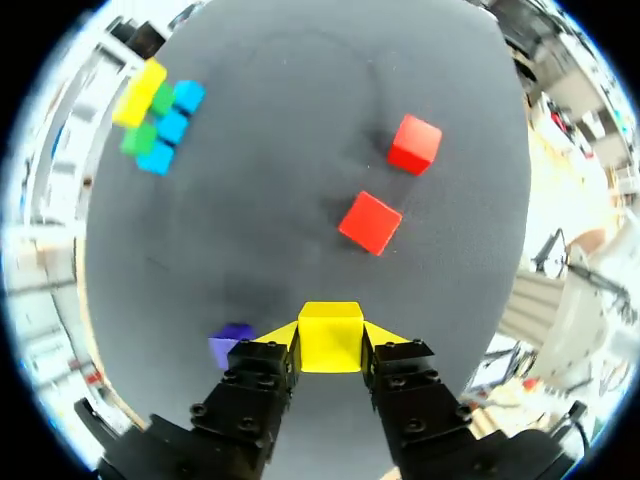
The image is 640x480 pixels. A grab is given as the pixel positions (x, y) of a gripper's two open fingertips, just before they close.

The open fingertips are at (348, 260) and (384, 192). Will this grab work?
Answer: Yes

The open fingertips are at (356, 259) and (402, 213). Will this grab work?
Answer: Yes

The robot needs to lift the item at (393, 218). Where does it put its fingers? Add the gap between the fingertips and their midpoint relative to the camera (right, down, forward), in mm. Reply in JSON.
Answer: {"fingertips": [[336, 205], [397, 245]], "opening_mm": 53, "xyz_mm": [27, -14, 149]}

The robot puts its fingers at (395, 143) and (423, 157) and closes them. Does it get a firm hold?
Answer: No

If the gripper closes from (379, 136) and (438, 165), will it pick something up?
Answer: Yes

